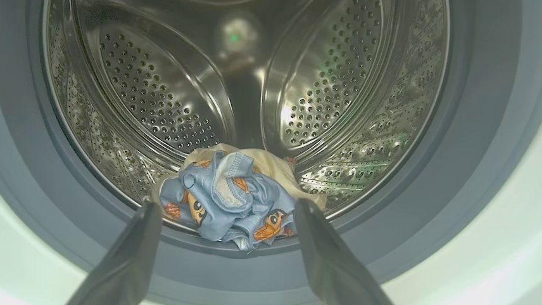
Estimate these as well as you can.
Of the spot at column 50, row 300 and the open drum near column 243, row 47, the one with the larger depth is the open drum near column 243, row 47.
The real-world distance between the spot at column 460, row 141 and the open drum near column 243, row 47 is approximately 371 millimeters.
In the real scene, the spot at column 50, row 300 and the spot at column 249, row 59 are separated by 423 millimeters, point to point.
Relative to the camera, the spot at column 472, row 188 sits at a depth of 212 millimeters.
